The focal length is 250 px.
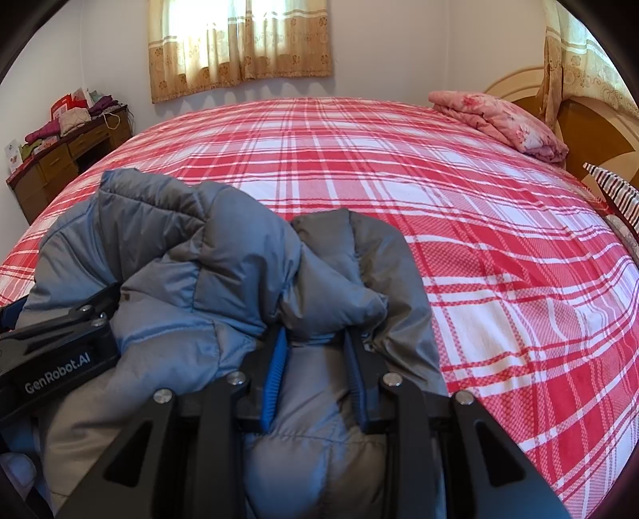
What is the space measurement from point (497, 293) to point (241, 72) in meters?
2.061

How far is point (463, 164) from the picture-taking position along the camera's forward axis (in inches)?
12.75

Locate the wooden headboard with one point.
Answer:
(579, 120)

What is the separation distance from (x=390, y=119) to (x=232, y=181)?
50.2 cm

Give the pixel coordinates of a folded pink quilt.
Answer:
(503, 120)

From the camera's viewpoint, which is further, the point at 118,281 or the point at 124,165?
the point at 124,165

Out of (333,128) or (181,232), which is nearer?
(181,232)

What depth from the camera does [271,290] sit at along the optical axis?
109mm

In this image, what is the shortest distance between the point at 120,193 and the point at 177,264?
0.078 m

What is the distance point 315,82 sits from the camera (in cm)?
148.3

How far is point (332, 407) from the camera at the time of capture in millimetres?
89

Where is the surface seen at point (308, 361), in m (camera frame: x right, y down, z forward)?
(-0.001, 0.041, 0.108)

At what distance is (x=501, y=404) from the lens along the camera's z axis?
0.286ft

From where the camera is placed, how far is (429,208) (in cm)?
21.6

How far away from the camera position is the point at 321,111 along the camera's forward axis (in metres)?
0.601

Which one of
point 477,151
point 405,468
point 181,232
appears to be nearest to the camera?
point 405,468

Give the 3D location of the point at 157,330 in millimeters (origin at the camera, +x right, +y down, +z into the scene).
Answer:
(-68, 26, 91)

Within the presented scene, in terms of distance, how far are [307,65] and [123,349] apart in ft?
6.635

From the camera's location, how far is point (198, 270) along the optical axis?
0.108m

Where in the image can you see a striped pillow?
[619, 196]
